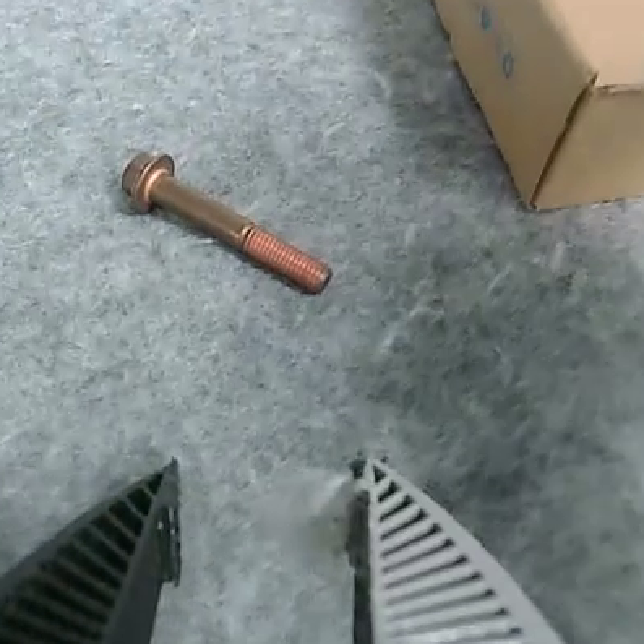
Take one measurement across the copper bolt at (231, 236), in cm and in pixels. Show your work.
Real size ≈ 7.4 cm
Opposite edges: (129, 165), (313, 292)
Size in the image = √((313 − 129)² + (292 − 165)²) = 224 px
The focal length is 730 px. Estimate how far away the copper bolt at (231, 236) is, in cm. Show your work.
Distance from the camera = focal length × real size / size in the image = 730 × 7.4 / 224 = 24.1 cm
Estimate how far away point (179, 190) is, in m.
0.238
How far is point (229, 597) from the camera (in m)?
0.183
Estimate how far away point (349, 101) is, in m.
0.268
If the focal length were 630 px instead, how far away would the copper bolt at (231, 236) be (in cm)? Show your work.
Distance from the camera = focal length × real size / size in the image = 630 × 7.4 / 224 = 20.8 cm
